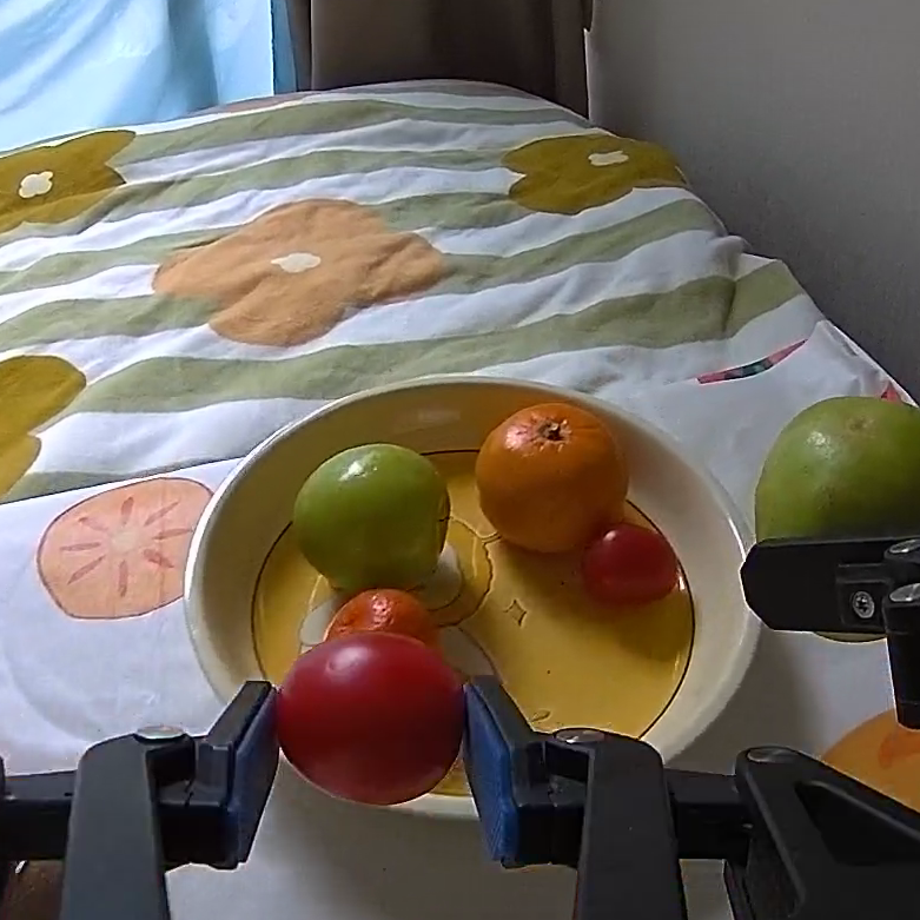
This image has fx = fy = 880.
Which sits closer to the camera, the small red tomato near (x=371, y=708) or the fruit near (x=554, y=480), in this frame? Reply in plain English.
Of the small red tomato near (x=371, y=708) and the fruit near (x=554, y=480), the one in front from the camera's view is the small red tomato.
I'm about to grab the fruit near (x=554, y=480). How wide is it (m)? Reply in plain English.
In reality, the fruit near (x=554, y=480) is 0.055 m wide.
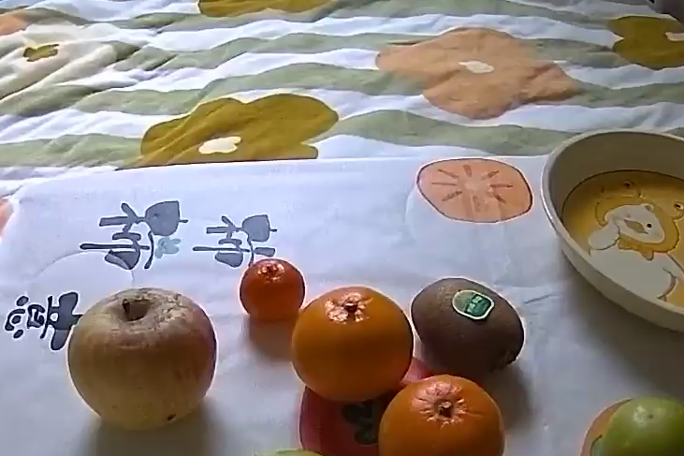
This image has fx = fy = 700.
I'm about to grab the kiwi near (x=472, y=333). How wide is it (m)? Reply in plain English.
In reality, the kiwi near (x=472, y=333) is 0.051 m wide.
